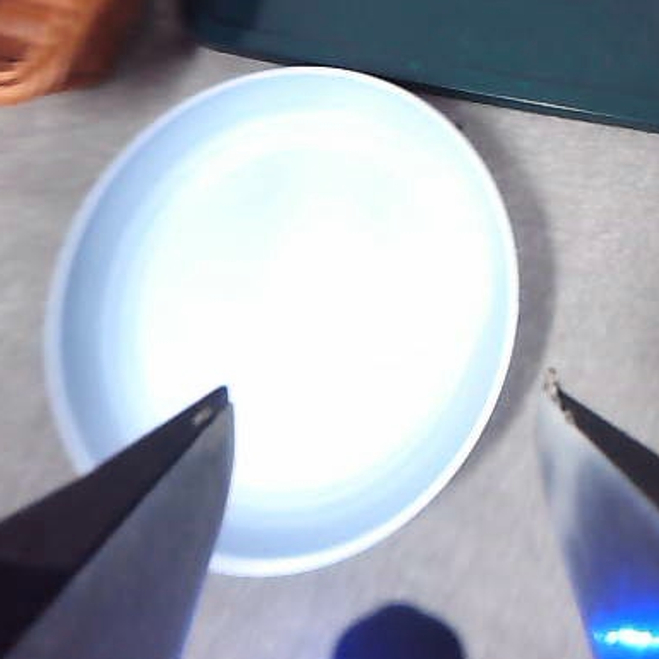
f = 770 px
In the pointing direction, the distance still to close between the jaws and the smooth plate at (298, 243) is 209 millimetres.
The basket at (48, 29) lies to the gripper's left.
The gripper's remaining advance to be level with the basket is 223 millimetres.
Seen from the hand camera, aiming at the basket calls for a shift up.
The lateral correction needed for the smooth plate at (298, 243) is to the left.
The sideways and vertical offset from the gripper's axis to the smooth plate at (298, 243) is 39 millimetres left and 43 millimetres down.
